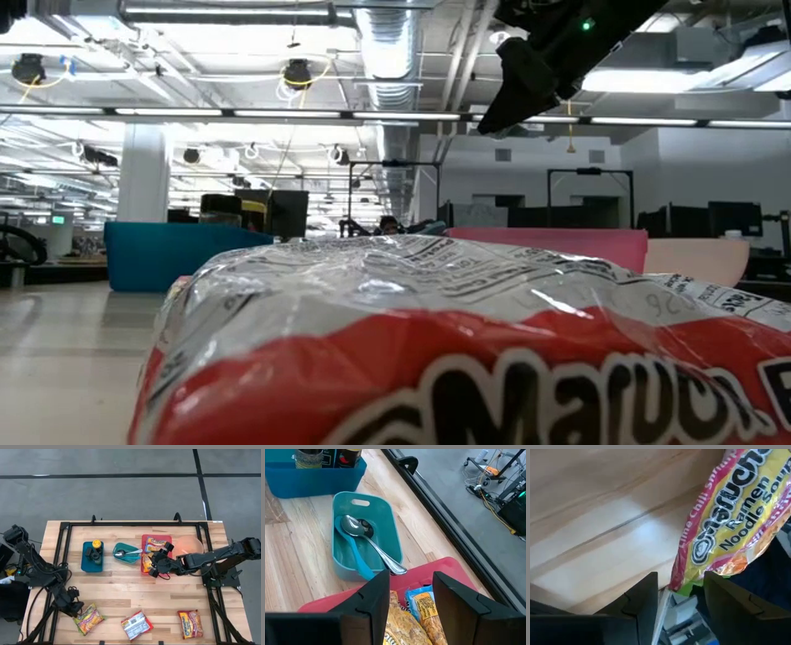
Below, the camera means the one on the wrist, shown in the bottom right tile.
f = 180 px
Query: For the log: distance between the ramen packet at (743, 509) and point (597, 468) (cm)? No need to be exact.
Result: About 9 cm.
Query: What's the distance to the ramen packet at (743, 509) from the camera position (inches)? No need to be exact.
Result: About 4 in.
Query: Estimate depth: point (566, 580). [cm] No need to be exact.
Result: About 15 cm.
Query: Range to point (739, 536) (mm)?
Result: About 119 mm.
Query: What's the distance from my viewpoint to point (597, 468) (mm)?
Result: About 93 mm.
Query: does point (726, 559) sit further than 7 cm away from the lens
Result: Yes.
